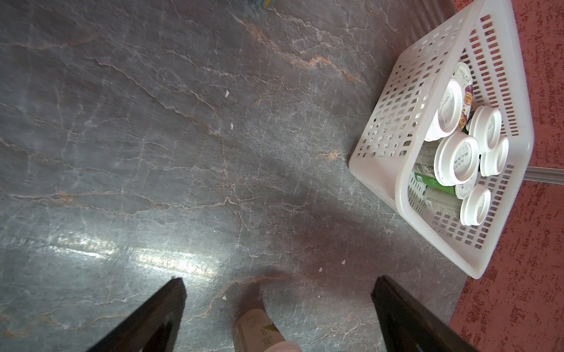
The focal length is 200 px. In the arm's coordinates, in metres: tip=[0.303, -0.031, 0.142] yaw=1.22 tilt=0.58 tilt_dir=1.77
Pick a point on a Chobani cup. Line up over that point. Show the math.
Chobani cup: pixel (257, 336)
Where the gripper would land: (218, 205)
Offset right in the picture ≈ 0.025 m
Offset up in the picture ≈ -0.129 m
Picture right, in the arm's axes = (cos(yaw), sin(yaw)) = (cos(1.22), sin(1.22)) = (0.344, 0.939)
Picture up, in the arm's axes = (-sin(yaw), cos(yaw)) = (-0.939, 0.344)
Move = offset right × picture right + offset up × picture up = 0.025 × (0.344, 0.939) + (-0.129) × (-0.939, 0.344) = (0.130, -0.021) m
New position = tip + move = (0.303, -0.031) + (0.130, -0.021) = (0.433, -0.052) m
Distance to move = √(0.130² + (-0.021)²) = 0.132 m
Lined up before moving (within 0.02 m)? 0.132 ≥ 0.02, so no
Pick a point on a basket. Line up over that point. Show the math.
Basket: pixel (476, 38)
Where the gripper would land: (218, 205)
Offset right in the picture ≈ 0.321 m
Offset up in the picture ≈ 0.184 m
Picture right, in the arm's axes = (cos(yaw), sin(yaw)) = (cos(1.22), sin(1.22)) = (0.344, 0.939)
Picture up, in the arm's axes = (-sin(yaw), cos(yaw)) = (-0.939, 0.344)
Move = offset right × picture right + offset up × picture up = 0.321 × (0.344, 0.939) + 0.184 × (-0.939, 0.344) = (-0.062, 0.365) m
New position = tip + move = (0.303, -0.031) + (-0.062, 0.365) = (0.241, 0.334) m
Distance to move = √((-0.062)² + 0.365²) = 0.370 m
Lined up before moving (within 0.02 m)? 0.370 ≥ 0.02, so no
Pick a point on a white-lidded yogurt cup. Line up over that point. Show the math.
White-lidded yogurt cup: pixel (447, 114)
Where the gripper would land: (218, 205)
Offset right in the picture ≈ 0.274 m
Offset up in the picture ≈ 0.092 m
Picture right, in the arm's axes = (cos(yaw), sin(yaw)) = (cos(1.22), sin(1.22)) = (0.344, 0.939)
Picture up, in the arm's axes = (-sin(yaw), cos(yaw)) = (-0.939, 0.344)
Move = offset right × picture right + offset up × picture up = 0.274 × (0.344, 0.939) + 0.092 × (-0.939, 0.344) = (0.008, 0.289) m
New position = tip + move = (0.303, -0.031) + (0.008, 0.289) = (0.311, 0.258) m
Distance to move = √(0.008² + 0.289²) = 0.289 m
Lined up before moving (within 0.02 m)? 0.289 ≥ 0.02, so no
